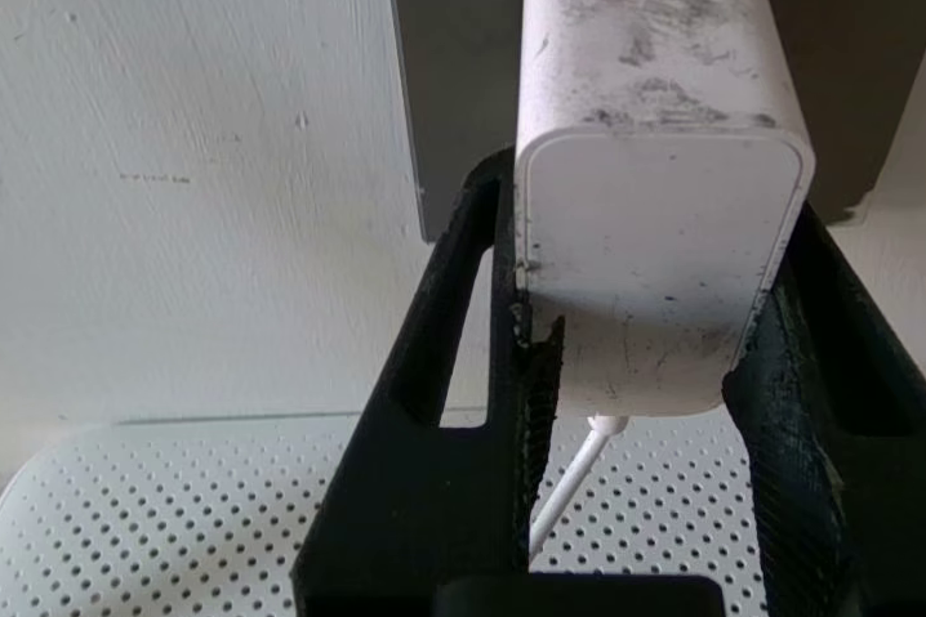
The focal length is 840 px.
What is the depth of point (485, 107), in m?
0.141
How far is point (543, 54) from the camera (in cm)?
9.0
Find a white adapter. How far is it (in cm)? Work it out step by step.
Position in the image: (664, 160)
Edges: (516, 150), (810, 150)
Apparent size = 810 − 516 = 294 px
Actual size ≈ 2.9 cm
Depth = focal length × actual size / apparent size = 840 × 2.9 / 294 = 8.3 cm
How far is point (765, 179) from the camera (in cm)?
8.5
